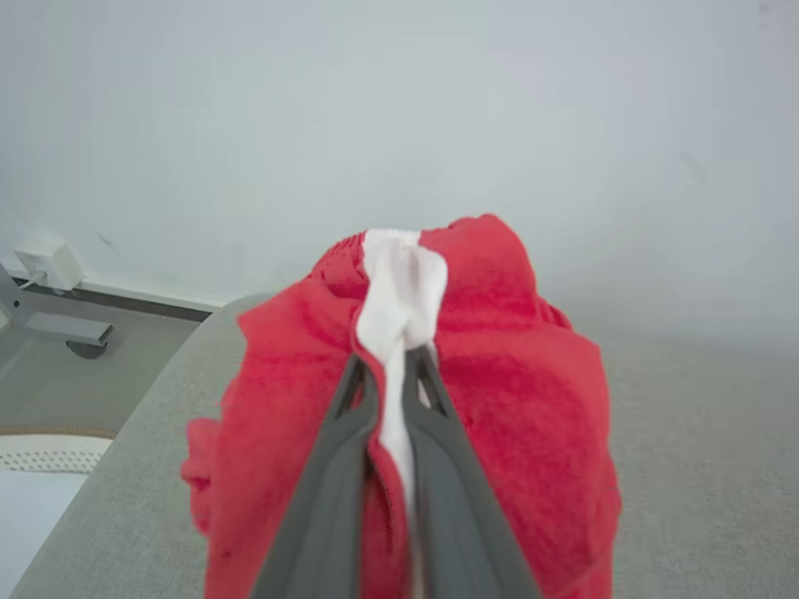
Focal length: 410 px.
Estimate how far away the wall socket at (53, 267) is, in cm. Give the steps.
Actual size ≈ 10.0 cm
Opposite edges: (36, 242), (68, 289)
Size in the image = √((68 − 36)² + (289 − 242)²) = 57 px
Distance from the camera = focal length × actual size ÷ size in the image = 410 × 10.0 ÷ 57 = 71.9 cm
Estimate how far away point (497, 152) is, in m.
0.491
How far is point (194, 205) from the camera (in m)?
0.638
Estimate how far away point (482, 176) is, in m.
0.514
